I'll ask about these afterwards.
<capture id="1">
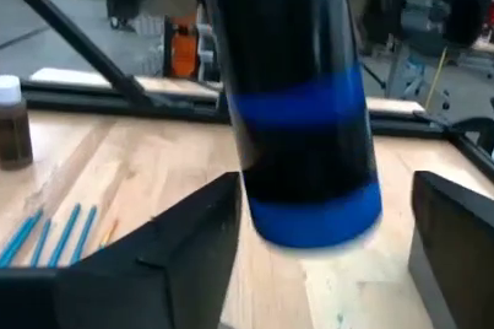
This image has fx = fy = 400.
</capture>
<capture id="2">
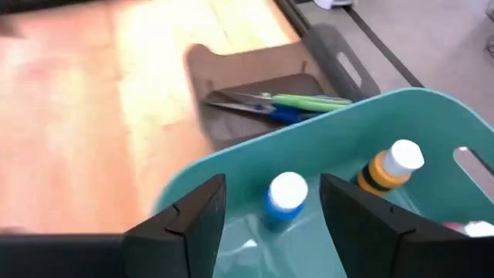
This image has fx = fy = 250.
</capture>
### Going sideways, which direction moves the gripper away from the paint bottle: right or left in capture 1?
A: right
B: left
A

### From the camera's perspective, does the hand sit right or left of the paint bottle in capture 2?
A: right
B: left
B

